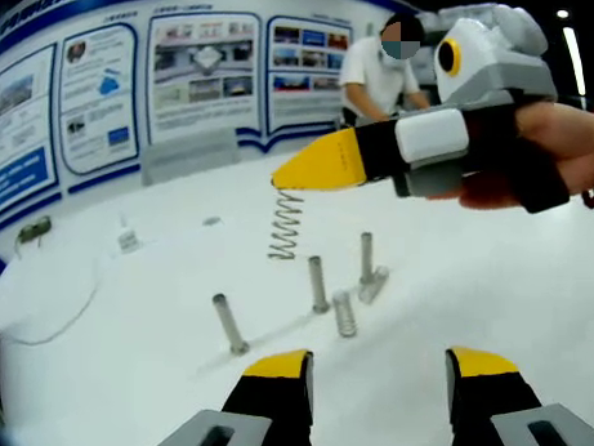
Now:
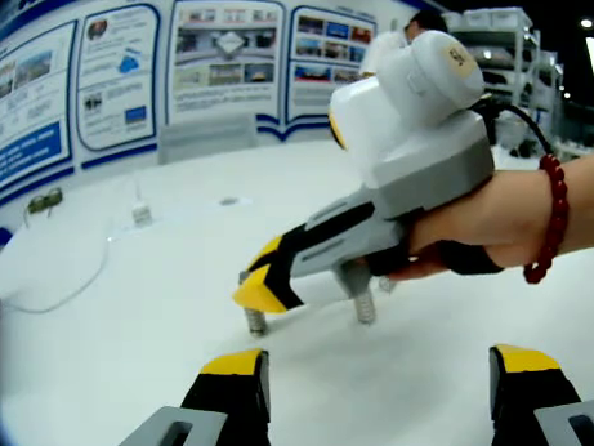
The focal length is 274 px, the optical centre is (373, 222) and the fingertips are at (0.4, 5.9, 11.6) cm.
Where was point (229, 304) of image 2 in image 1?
[215, 325]
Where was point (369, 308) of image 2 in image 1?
[350, 322]
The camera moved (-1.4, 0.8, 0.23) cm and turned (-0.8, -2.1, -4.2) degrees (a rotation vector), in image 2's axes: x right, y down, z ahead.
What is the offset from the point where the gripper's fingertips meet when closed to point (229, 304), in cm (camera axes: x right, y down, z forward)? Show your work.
Same point in image 1: (215, 325)
Lens distortion: too large to triangulate
Depth by eye ≈ 22.6 cm
Right of the camera ≈ -13.7 cm
Down from the camera ≈ 7.8 cm
Offset = (right, down, depth) − fingertips = (-13.7, 7.8, 22.6) − (0.4, 5.9, 11.6) = (-14.1, 1.9, 11.0) cm
Is that point where the fingertips would close? no
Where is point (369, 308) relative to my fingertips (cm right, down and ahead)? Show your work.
Same point in image 1: (350, 322)
Lens distortion: too large to triangulate
Depth by eye ≈ 22.9 cm
Right of the camera ≈ -0.4 cm
Down from the camera ≈ 7.4 cm
Offset = (right, down, depth) − fingertips = (-0.4, 7.4, 22.9) − (0.4, 5.9, 11.6) = (-0.8, 1.5, 11.3) cm
Is that point where the fingertips would close? no
